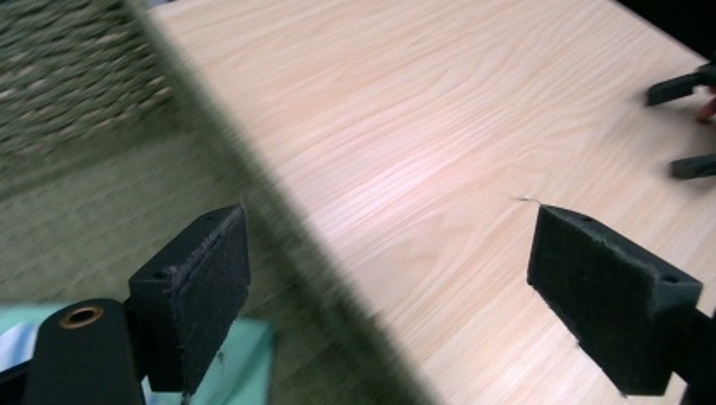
Prompt: i need the depth for point <299, 41>
Response: 37.0cm

Prompt: Depth-wise, point <54, 289> or point <571, 90>: which comes first?
Response: point <54, 289>

Prompt: Along the viewing direction, how far away is point <179, 172>?
Response: 27.6cm

Prompt: how far away is point <88, 211> from the camera in this shot
Response: 25.3cm

Prompt: Is it more than 20cm from the camera to point <421, 159>? (yes/no)
Response: yes

